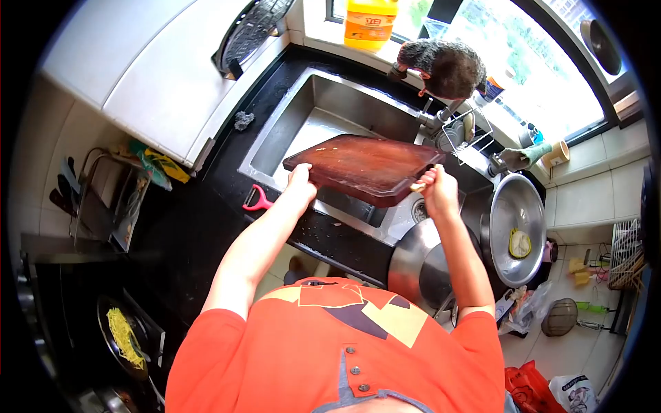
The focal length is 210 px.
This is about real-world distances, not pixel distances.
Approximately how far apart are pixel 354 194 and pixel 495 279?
542 mm

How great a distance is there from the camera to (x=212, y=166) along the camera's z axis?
0.55 metres

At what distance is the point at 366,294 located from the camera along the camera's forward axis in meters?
0.32

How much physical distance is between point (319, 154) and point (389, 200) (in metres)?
0.30

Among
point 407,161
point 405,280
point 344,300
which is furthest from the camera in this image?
point 405,280

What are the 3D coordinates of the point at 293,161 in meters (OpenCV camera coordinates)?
(-0.116, -0.154, 0.593)

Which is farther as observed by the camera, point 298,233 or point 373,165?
point 298,233

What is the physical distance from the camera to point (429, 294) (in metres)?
0.47

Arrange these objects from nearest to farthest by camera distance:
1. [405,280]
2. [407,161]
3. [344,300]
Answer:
1. [344,300]
2. [407,161]
3. [405,280]

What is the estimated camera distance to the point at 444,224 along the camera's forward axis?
0.34 meters

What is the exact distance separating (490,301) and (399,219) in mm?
449

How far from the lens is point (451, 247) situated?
1.112ft

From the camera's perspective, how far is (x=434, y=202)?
0.36 metres

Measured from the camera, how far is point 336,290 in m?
0.32

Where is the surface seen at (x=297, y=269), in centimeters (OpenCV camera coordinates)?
(-22.2, 33.8, 125.9)

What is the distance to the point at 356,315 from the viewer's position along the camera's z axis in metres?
0.27

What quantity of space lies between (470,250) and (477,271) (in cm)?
4.2

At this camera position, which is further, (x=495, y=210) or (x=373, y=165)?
(x=495, y=210)

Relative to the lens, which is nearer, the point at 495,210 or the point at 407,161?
the point at 407,161

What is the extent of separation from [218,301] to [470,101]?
0.82m

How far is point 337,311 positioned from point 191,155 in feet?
1.68

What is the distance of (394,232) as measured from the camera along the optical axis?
711 millimetres

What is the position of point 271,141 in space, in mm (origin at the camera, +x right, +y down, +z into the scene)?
(-187, -220, 593)
